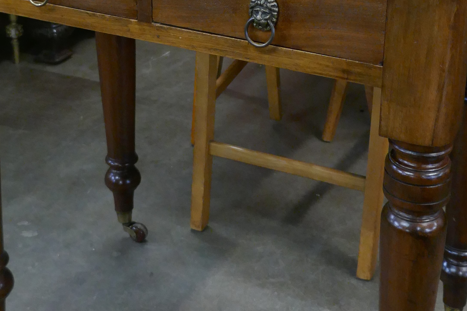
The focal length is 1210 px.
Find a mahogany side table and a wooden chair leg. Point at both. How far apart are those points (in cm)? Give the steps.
Mahogany side table: pixel (261, 13), depth: about 148.1 cm
Wooden chair leg: pixel (372, 195), depth: about 212.2 cm
Offset across the image: about 30.9 cm
Depth offset = 212.2 - 148.1 = 64.1 cm
Straight-line distance = sqrt(offset across the image^2 + depth offset^2) = sqrt(30.9^2 + 64.1^2) = 71.2 cm
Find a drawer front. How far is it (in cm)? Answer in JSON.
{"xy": [295, 14], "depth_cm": 146.9}
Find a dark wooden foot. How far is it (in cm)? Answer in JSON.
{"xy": [405, 309], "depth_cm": 154.2}
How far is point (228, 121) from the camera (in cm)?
286.5
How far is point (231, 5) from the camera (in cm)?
150.4
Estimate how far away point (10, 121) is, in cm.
285.1
